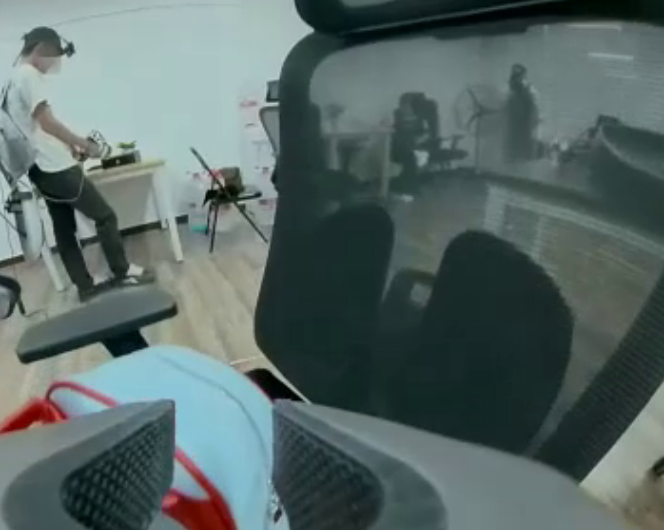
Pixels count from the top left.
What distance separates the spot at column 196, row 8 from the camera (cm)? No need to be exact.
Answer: 189 centimeters
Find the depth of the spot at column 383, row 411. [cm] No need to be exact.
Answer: 32 centimeters
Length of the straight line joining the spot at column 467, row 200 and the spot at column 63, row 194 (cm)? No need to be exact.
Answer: 168 centimeters
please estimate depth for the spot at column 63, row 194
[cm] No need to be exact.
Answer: 102 centimeters
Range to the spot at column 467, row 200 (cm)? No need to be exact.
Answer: 25 centimeters
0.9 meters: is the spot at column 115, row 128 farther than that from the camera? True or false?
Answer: true
